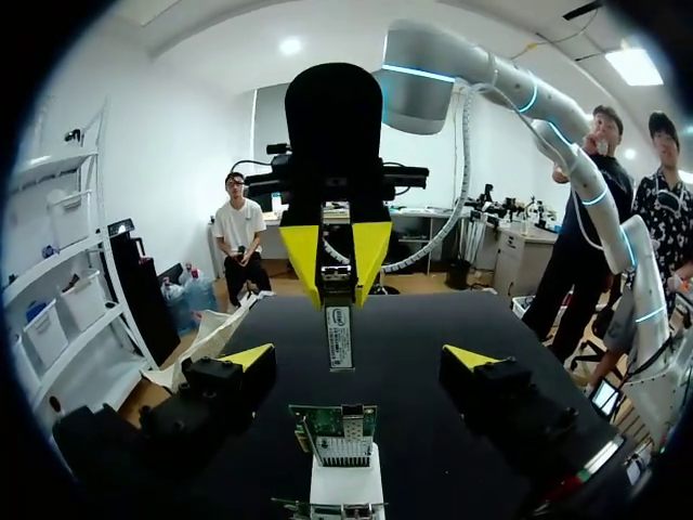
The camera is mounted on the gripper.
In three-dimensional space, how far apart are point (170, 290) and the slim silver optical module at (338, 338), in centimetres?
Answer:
roughly 197.4 centimetres
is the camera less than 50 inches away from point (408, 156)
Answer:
no
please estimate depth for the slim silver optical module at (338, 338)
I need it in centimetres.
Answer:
roughly 11.0 centimetres
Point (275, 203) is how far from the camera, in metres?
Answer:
roughly 2.818 metres
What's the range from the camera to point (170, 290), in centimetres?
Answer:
roughly 138.1 centimetres
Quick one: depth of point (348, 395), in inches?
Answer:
roughly 12.2 inches
